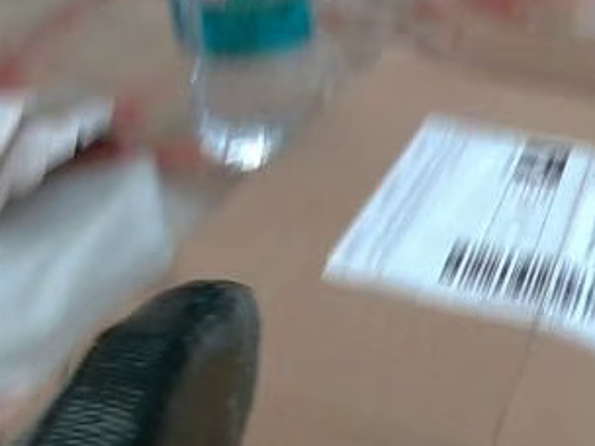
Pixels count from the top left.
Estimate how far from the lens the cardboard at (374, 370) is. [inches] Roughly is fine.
Around 8 in.
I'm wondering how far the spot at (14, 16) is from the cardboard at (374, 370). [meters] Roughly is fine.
0.44 m
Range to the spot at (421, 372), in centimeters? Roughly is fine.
Estimated at 20 cm.
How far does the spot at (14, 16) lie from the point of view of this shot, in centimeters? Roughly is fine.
Roughly 56 cm.
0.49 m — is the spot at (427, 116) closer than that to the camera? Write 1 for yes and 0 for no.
1
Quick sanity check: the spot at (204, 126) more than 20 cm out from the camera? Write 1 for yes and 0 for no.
1
